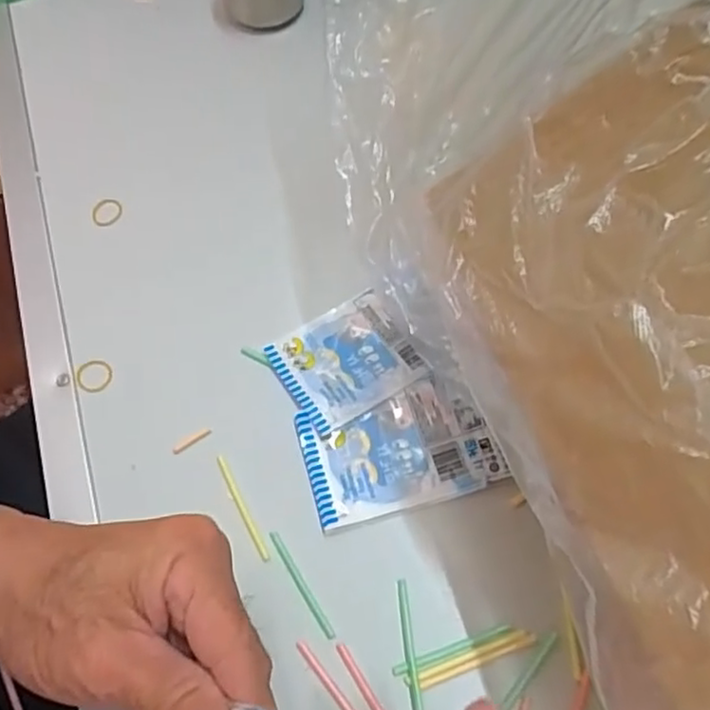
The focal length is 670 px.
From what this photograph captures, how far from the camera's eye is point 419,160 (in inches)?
11.73

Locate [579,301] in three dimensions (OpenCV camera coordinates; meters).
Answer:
(0.070, -0.017, 0.208)

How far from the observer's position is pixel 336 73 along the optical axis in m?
0.29

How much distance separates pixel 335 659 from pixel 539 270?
209mm

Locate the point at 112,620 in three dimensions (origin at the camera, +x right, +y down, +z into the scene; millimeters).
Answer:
(-85, 93, 234)

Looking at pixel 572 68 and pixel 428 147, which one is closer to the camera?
pixel 572 68

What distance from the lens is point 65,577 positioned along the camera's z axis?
0.24 meters

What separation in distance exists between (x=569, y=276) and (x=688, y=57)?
0.272ft

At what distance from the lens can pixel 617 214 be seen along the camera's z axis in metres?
0.22

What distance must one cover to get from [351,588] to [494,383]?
0.474ft

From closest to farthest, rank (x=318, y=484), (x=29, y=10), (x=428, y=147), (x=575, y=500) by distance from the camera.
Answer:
(x=575, y=500), (x=428, y=147), (x=318, y=484), (x=29, y=10)

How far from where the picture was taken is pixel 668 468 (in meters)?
0.20

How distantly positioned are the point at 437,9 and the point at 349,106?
0.183ft

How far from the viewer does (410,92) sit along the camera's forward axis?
0.968 ft

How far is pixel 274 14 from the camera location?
1.567 feet

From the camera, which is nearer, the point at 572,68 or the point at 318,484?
the point at 572,68

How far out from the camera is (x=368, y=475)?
0.36 m

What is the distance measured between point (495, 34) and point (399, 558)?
9.55 inches

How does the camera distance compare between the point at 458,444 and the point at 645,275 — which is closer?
the point at 645,275

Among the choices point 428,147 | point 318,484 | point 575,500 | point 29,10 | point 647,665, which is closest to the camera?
point 647,665

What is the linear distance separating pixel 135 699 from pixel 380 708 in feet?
0.42

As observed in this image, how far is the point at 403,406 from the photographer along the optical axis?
371 millimetres

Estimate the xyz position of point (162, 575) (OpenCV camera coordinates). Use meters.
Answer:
(-0.069, 0.079, 0.240)
